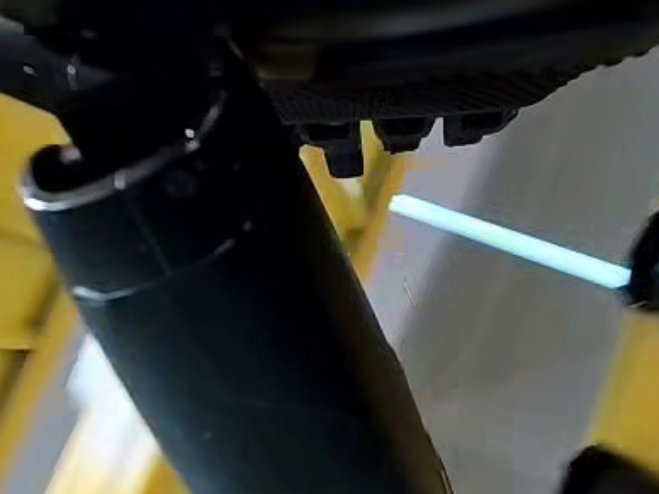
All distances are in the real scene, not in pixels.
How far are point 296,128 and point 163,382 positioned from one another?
0.169 feet

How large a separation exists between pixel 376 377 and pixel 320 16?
0.05m

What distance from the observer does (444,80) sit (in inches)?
2.80

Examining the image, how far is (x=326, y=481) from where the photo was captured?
73 mm

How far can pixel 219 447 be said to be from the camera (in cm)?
6.9

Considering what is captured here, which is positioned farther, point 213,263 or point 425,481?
point 425,481

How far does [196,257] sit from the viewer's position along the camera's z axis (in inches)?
2.29

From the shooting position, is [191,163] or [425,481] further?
[425,481]

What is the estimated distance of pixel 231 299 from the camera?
0.199 ft

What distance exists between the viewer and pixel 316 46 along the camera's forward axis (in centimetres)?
6.0

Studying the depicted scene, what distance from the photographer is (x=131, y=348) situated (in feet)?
0.21

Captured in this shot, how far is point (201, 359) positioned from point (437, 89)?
1.93 inches

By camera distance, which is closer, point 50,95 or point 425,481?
point 50,95

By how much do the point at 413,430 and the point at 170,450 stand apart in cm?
3.5

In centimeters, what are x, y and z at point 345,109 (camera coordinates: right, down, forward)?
(0.2, -2.1, 7.7)

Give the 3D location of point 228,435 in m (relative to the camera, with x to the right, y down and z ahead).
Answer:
(-0.013, 0.025, 0.068)

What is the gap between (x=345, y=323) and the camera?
0.224ft

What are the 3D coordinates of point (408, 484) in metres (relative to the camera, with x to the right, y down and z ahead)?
(0.012, 0.036, 0.077)

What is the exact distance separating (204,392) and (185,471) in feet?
0.05

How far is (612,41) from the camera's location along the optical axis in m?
0.06

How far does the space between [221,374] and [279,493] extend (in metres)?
0.02
